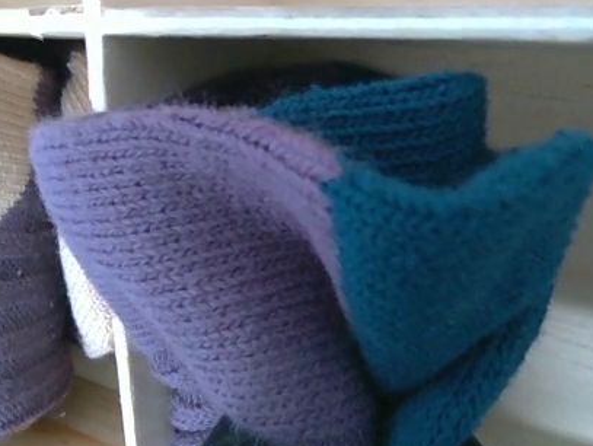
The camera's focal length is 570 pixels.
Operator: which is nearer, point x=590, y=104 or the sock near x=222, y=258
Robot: sock near x=222, y=258
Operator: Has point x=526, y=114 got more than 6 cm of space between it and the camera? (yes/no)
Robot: yes
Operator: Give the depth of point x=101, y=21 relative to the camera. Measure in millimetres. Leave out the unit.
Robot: 82
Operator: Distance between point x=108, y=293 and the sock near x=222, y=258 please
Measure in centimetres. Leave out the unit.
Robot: 2.2
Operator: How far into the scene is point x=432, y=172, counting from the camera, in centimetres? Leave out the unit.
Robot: 6.9
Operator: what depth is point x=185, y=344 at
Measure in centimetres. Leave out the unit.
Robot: 7.1
